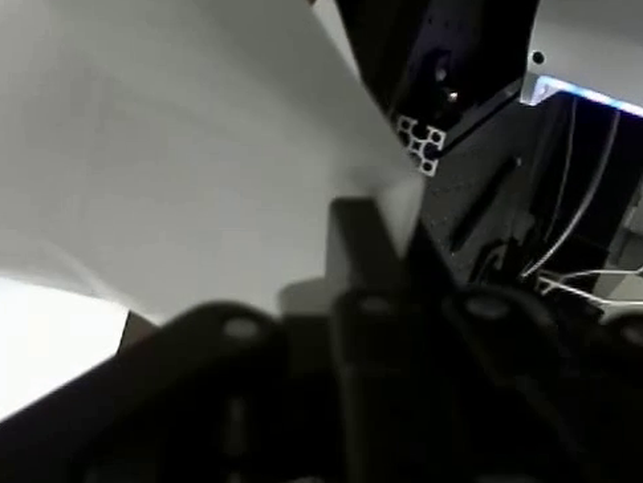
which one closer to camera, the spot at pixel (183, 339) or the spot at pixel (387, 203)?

spot at pixel (183, 339)

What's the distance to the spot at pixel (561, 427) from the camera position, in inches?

4

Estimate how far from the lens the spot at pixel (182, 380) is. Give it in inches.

4

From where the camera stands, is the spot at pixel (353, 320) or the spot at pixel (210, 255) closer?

spot at pixel (353, 320)

